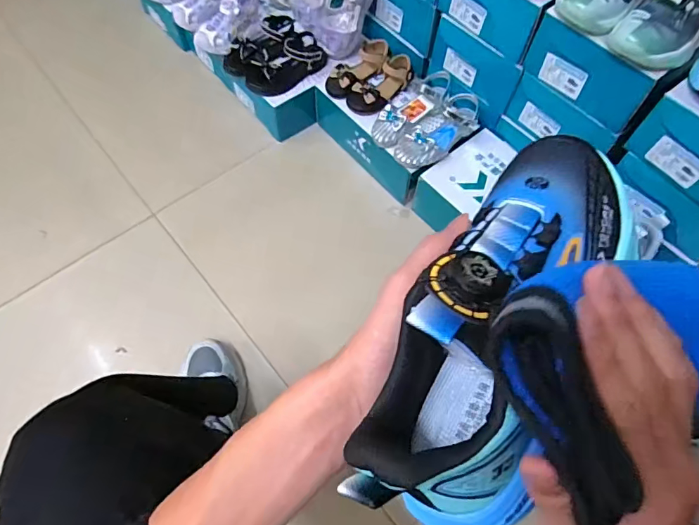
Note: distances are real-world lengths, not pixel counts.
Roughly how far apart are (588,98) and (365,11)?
524 mm

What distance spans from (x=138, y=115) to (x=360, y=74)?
2.350ft

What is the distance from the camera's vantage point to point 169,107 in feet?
4.584

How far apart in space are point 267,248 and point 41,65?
2.919 ft

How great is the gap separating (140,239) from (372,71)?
635mm

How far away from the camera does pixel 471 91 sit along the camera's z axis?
96.1 cm

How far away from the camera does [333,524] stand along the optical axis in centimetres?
77.6

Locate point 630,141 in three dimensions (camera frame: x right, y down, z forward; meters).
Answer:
(0.463, -0.200, 0.764)

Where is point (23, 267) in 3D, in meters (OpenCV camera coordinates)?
(-0.903, 0.015, 1.283)

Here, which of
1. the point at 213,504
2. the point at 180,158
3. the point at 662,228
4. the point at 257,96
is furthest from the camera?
the point at 180,158

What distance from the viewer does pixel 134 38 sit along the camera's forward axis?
132.8 cm

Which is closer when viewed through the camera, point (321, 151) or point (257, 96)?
point (257, 96)

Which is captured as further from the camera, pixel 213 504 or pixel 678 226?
pixel 678 226

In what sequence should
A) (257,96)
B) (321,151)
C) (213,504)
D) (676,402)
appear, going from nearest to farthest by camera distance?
(676,402) < (213,504) < (257,96) < (321,151)

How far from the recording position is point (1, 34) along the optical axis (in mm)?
1281

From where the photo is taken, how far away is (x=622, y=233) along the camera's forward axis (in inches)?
10.84

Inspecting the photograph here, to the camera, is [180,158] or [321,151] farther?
[180,158]

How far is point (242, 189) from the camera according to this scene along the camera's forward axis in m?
1.075

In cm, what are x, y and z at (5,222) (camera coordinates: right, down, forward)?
(-94.6, -11.1, 127.3)

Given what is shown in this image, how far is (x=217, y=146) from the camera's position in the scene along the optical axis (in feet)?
4.692

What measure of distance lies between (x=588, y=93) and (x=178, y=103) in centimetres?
112.2

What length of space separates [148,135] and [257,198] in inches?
22.00

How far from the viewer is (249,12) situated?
107.9 centimetres
